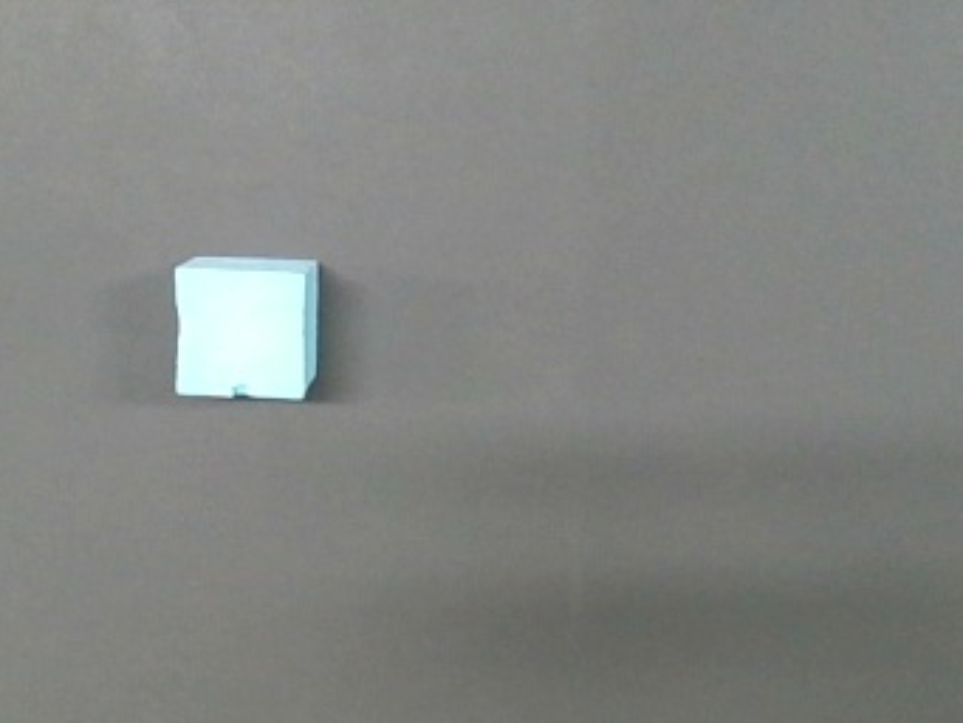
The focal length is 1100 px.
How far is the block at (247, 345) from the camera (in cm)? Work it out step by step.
Physical size ≈ 6.4 cm
Edges: (247, 258), (247, 396)
Apparent size = 396 - 258 = 138 px
Distance from the camera = focal length · physical size / apparent size = 1100 · 6.4 / 138 = 51.0 cm
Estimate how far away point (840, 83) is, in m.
0.528
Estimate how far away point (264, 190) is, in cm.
54.5
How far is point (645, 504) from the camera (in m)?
0.581
